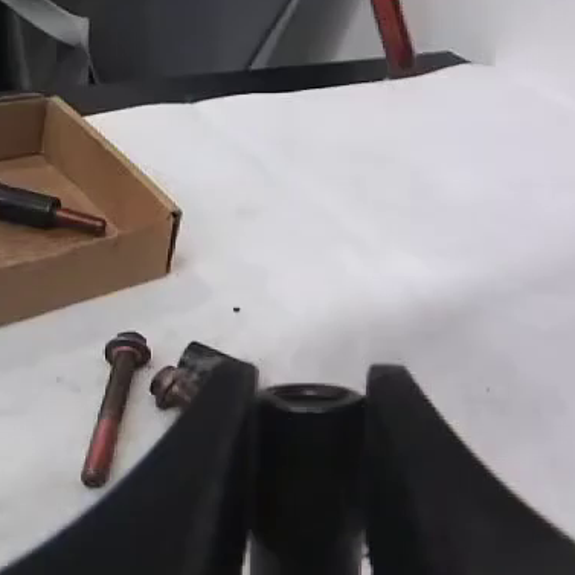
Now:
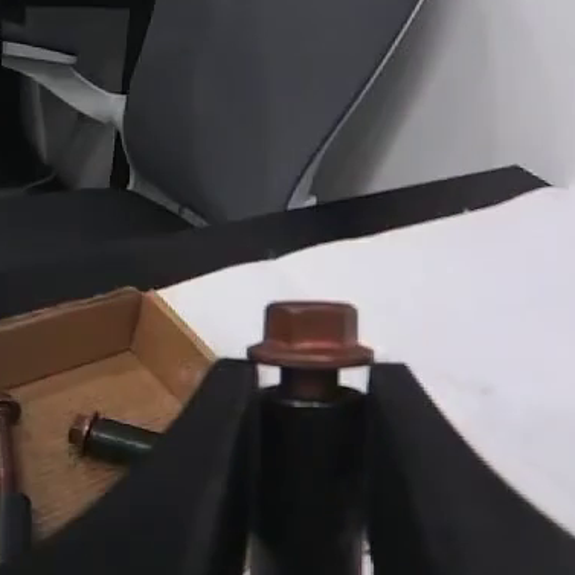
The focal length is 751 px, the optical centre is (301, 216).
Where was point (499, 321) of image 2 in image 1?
[397, 153]
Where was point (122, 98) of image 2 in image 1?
[87, 19]
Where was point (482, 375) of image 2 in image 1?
[370, 187]
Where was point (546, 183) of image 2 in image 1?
[468, 61]
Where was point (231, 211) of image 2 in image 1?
hidden
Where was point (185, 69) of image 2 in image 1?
out of view
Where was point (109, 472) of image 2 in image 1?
[6, 227]
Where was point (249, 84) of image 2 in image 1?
out of view
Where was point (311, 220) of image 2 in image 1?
[236, 79]
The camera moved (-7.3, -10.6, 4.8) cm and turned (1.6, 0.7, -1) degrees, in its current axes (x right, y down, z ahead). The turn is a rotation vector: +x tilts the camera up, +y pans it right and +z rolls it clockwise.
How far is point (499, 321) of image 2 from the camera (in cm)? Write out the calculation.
Same point in image 1: (397, 153)
Lens distortion: small
Corrected for the turn = (397, 153) rotated by (-1.6, -0.7, 1) degrees = (388, 176)
Shift in y = 176 - 321 = -145 px
Pixels from centre = 176 - 216 = -40 px
Depth = (focal length * move down - pixels from centre * move ahead) / shift = (751 * (-10.6) - (-40) * 4.8) / (-145) = (-7960.6 - (-192)) / (-145) = -7768.6 / (-145) = 53.6 cm
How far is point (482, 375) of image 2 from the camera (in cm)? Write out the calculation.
Same point in image 1: (370, 187)
Lens distortion: small
Corrected for the turn = (370, 187) rotated by (-1.6, -0.7, 1) degrees = (361, 209)
Shift in y = 209 - 375 = -166 px
Pixels from centre = 209 - 216 = -7 px
Depth = (focal length * move down - pixels from centre * move ahead) / shift = (751 * (-10.6) - (-7) * 4.8) / (-166) = (-7960.6 - (-33.6)) / (-166) = -7927 / (-166) = 47.8 cm
